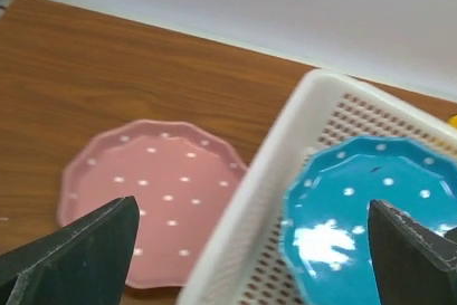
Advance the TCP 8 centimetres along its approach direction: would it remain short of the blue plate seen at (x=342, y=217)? Yep.
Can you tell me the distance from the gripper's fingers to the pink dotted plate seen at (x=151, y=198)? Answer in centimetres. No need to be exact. 33 centimetres.
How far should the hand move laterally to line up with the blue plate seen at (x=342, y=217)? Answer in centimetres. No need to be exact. 7 centimetres to the right.
